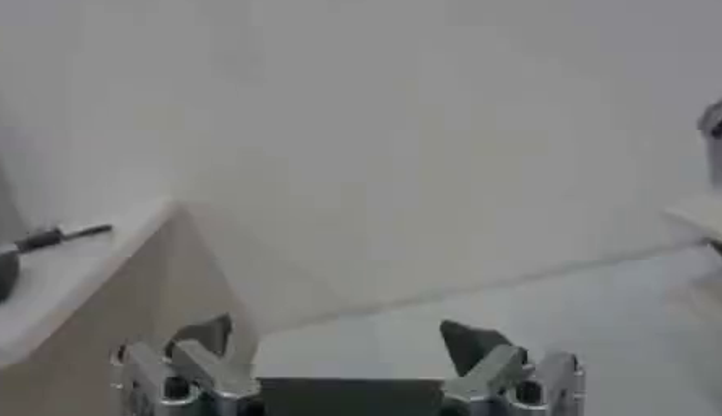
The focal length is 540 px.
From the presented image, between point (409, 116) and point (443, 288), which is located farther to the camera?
point (443, 288)

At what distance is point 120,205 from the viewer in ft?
2.14

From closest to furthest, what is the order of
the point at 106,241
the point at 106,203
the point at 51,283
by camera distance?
the point at 51,283, the point at 106,241, the point at 106,203

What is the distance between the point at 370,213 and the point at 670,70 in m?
0.37

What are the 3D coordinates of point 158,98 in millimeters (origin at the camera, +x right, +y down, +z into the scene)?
(-242, -130, 614)

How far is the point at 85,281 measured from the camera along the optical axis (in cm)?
41.3

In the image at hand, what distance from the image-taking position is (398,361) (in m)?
0.58

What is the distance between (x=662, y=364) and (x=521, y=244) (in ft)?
0.70

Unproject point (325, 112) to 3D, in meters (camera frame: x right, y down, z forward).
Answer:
(-0.043, -0.111, 0.624)

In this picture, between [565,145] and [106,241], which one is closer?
[106,241]

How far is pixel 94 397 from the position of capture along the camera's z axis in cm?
73.9

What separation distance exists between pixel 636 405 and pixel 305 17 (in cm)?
48.7

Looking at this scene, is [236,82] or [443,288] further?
[443,288]

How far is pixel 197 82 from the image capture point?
611mm

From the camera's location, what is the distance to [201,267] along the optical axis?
2.232 ft

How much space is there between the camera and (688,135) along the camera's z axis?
0.64 metres

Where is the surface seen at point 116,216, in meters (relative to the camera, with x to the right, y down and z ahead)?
(-0.290, 0.011, 0.608)

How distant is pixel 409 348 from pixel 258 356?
0.19m

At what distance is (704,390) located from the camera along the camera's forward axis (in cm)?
45.3

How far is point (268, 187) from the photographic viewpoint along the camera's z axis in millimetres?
649

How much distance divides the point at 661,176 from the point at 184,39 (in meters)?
0.57

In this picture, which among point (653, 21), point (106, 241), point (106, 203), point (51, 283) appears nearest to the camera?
point (51, 283)

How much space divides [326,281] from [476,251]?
0.622ft
